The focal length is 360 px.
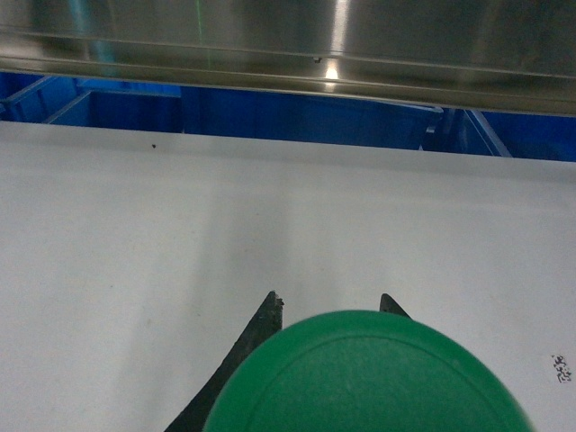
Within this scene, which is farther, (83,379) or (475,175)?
(475,175)

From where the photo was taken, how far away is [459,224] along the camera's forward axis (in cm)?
34.1

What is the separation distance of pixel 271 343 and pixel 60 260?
0.899 feet

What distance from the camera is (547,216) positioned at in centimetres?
35.8

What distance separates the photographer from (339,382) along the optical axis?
65mm

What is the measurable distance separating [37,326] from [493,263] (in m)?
0.359

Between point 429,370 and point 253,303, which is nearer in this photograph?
point 429,370

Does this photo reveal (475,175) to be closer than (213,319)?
No

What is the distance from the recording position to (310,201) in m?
0.346

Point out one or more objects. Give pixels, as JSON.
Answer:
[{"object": "green button", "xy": [369, 378]}]

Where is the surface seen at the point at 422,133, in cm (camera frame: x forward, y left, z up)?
(69.8, -25.2, 17.6)

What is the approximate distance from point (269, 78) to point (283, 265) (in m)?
0.163

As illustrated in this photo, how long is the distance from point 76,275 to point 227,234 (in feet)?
0.390

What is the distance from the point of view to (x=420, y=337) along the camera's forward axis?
87 millimetres

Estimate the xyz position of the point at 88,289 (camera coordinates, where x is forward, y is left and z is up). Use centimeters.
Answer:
(27.0, 15.3, -4.9)

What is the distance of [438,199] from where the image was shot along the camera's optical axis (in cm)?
36.2

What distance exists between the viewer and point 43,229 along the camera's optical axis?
305 mm

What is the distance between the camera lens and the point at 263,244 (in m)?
0.308
